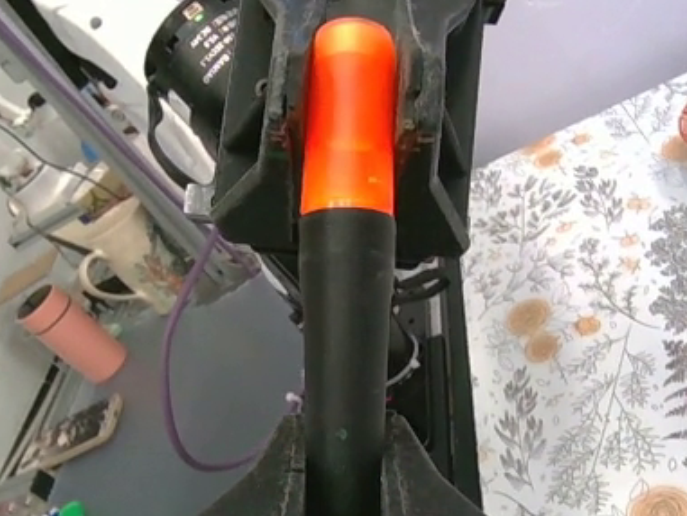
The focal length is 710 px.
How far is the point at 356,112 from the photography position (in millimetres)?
135

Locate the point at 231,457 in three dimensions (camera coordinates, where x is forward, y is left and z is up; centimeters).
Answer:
(66.9, 10.8, -19.2)

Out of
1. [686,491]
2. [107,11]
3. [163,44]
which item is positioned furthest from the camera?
[686,491]

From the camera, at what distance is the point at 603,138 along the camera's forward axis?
0.715 m

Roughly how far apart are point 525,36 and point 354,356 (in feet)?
2.312

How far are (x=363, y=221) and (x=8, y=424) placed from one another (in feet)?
8.805

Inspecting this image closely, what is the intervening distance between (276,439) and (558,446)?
0.408 meters

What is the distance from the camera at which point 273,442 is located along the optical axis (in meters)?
0.120

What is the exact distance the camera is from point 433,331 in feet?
2.115

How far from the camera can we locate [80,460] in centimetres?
81.5

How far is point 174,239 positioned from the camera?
936 mm

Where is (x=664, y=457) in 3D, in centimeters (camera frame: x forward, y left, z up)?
(43.3, -20.4, -12.6)

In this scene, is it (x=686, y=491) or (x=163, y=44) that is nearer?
(x=163, y=44)

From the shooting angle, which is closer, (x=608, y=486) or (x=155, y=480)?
(x=608, y=486)

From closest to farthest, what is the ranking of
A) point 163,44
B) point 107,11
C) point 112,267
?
1. point 163,44
2. point 107,11
3. point 112,267

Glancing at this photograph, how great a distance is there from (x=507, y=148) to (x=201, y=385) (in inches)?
17.42

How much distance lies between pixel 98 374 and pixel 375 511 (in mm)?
876

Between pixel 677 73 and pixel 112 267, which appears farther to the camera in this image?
pixel 112 267

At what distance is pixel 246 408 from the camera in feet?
2.340

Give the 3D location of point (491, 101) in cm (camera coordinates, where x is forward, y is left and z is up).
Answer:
(79.9, -16.3, 17.0)

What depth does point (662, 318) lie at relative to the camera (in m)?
0.514

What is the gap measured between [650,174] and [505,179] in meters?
0.157

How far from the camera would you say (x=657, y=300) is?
1.734ft
